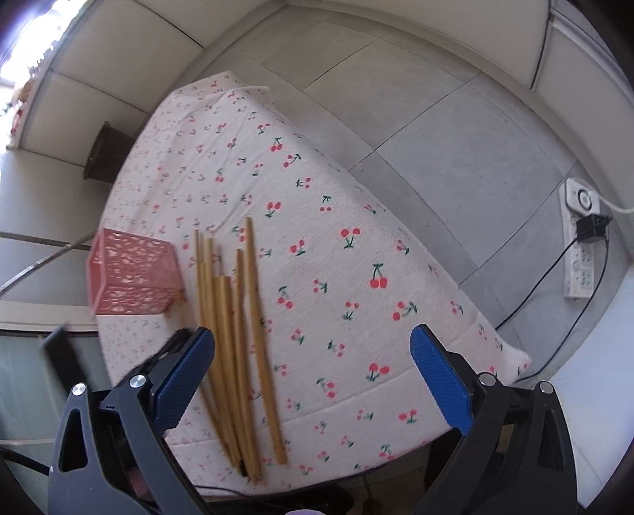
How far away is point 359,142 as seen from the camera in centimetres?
45.6

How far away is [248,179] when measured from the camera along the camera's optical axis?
22.3 cm

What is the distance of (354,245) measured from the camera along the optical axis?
0.563 feet

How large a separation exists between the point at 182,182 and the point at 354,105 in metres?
0.41

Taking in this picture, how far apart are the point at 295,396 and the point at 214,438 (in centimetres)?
14.7

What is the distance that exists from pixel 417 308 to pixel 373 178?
0.35 metres

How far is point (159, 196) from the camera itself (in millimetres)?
297

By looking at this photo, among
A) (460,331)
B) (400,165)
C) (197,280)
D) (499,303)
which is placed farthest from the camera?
(400,165)

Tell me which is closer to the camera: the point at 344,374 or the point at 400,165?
the point at 344,374

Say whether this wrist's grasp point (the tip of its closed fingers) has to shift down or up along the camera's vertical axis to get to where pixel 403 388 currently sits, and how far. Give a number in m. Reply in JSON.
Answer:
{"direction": "down", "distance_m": 0.051}

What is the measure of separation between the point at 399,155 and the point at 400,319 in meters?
0.38

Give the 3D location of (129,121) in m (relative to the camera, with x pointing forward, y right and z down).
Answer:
(0.763, -0.869, -0.664)

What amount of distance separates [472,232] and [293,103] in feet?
1.73

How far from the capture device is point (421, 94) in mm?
403

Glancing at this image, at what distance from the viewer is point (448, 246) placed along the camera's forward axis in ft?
1.21

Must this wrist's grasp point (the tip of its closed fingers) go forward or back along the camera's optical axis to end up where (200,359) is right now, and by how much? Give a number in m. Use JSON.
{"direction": "back", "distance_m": 0.037}

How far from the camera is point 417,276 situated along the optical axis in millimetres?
153

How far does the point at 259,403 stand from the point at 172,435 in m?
0.23

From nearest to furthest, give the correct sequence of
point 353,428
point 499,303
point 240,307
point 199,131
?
point 353,428 < point 240,307 < point 199,131 < point 499,303

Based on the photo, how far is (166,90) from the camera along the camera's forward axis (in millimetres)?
774

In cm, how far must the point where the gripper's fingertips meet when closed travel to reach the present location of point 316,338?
5.3

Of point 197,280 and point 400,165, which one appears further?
point 400,165

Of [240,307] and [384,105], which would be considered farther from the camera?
[384,105]

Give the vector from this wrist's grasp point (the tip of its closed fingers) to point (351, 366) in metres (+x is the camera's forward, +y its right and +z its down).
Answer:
(0.035, 0.027, 0.039)

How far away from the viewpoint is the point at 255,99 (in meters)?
0.27

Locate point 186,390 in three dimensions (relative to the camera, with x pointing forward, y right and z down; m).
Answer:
(0.077, -0.049, 0.050)

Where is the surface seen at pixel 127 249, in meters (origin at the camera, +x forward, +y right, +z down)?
(0.200, -0.192, -0.013)
